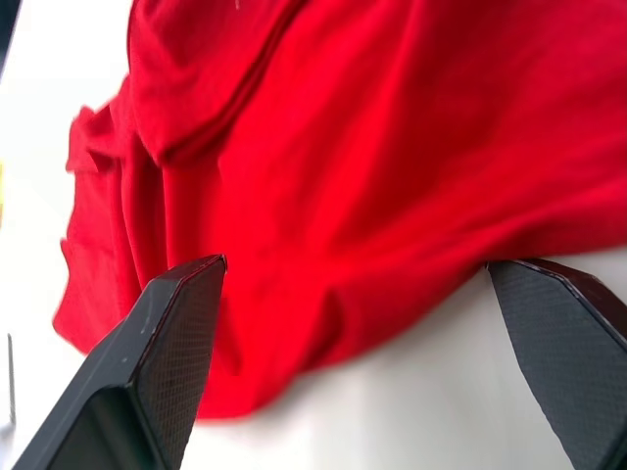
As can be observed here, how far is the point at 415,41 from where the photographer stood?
0.092 metres

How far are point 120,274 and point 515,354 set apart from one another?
168 millimetres

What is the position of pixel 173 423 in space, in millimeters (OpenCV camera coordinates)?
(-24, 33, 67)

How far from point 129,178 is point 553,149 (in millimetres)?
169

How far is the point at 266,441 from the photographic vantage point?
0.134 metres

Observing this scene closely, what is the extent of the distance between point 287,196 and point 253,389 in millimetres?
64

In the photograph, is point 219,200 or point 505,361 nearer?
point 505,361

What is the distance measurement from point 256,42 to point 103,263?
14.0 centimetres

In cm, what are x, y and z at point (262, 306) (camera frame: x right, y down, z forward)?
(-1.7, 2.4, 12.8)

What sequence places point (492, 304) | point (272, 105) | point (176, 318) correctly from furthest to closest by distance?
point (272, 105) → point (492, 304) → point (176, 318)

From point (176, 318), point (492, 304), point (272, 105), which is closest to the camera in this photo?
point (176, 318)

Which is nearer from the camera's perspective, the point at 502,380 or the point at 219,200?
the point at 502,380

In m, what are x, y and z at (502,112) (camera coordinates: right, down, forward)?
(0.045, -0.029, 0.091)

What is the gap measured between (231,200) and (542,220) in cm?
10.6

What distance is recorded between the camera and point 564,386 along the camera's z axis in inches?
2.79

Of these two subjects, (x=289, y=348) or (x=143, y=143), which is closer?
(x=289, y=348)

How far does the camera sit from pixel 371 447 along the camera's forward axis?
4.35 inches

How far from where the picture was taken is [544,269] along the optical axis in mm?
77

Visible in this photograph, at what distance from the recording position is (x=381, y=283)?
9.6 cm

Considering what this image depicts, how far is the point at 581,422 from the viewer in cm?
6.6

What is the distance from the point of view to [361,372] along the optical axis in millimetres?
115

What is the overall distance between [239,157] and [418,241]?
79 mm

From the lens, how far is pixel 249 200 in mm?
136
